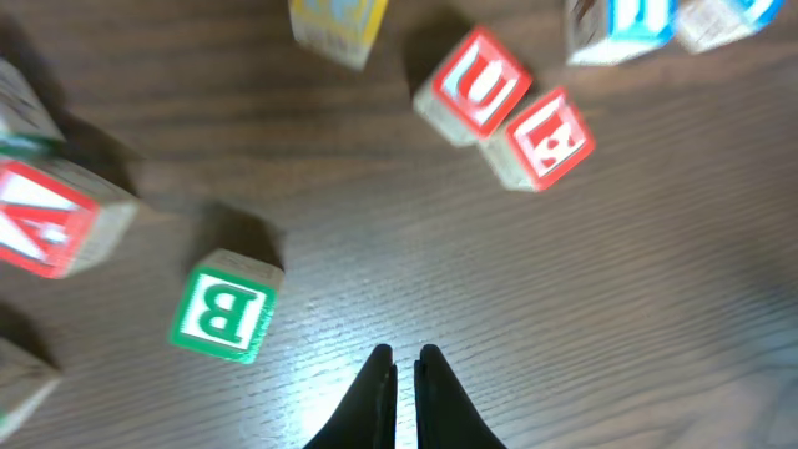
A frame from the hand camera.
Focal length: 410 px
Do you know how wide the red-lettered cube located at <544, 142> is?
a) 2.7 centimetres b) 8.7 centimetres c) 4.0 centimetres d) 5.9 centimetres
c) 4.0 centimetres
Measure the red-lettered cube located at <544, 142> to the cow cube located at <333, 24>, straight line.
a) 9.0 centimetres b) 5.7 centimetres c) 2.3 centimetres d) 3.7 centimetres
a) 9.0 centimetres
